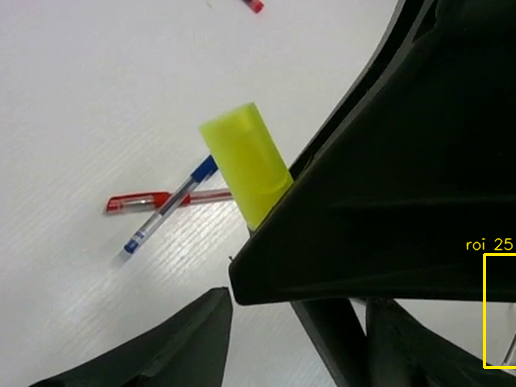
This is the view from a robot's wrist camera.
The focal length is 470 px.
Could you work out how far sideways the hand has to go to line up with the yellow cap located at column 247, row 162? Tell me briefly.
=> It comes to 1.1 cm left.
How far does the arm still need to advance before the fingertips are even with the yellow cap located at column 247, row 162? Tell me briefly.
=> Looks like 1.2 cm.
